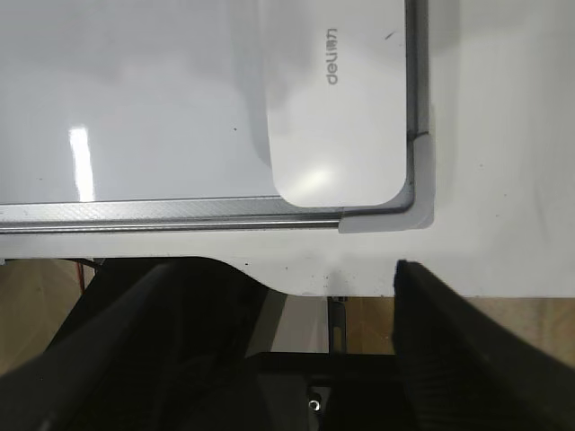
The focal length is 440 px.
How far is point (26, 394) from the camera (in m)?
0.064
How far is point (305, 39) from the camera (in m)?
0.190
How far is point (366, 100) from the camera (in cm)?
19.2
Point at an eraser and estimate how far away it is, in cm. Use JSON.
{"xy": [336, 90], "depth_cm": 19.3}
